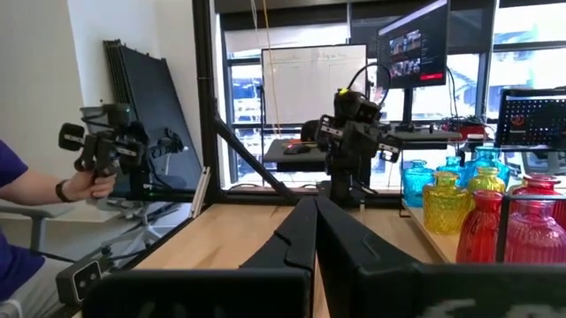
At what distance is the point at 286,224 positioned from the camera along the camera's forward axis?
0.080m

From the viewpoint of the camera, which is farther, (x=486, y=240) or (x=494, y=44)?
(x=494, y=44)

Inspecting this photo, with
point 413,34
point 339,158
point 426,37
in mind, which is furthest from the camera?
point 413,34

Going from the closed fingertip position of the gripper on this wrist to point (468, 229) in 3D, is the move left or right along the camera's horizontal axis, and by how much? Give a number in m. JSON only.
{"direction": "right", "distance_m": 0.226}

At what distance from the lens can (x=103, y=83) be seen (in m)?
2.678

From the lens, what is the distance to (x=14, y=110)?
8.396ft

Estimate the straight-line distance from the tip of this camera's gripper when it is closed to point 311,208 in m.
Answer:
0.017

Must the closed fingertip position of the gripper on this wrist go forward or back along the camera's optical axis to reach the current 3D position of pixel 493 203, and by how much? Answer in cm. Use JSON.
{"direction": "forward", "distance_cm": 24.3}

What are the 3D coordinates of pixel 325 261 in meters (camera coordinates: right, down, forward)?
(0.011, 0.031, 0.087)

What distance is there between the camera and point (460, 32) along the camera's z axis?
314.4cm

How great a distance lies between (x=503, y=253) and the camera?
11.24 inches

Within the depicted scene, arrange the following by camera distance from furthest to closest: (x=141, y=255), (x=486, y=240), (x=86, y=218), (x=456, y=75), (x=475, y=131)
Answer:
(x=456, y=75)
(x=86, y=218)
(x=475, y=131)
(x=141, y=255)
(x=486, y=240)

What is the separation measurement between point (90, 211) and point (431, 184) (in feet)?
10.959

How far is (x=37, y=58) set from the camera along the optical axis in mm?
2463

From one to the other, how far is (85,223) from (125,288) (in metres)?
3.514

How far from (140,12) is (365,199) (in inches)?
137.91

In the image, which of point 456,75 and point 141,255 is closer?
point 141,255

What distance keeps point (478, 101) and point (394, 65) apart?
240.8 centimetres

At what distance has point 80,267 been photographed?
1.315 feet

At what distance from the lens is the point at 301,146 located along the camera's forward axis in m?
1.295

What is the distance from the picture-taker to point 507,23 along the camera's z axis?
302.1 cm

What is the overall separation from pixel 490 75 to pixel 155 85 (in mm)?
3678

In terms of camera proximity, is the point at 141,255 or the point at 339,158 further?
the point at 339,158

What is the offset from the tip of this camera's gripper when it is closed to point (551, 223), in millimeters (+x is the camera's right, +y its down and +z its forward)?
(249, 45, 173)

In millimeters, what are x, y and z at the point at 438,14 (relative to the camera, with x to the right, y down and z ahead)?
(572, -557, 1096)

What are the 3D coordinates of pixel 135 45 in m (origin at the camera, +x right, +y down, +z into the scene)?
(-1.667, -1.233, 3.088)

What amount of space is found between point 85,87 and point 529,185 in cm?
306.9
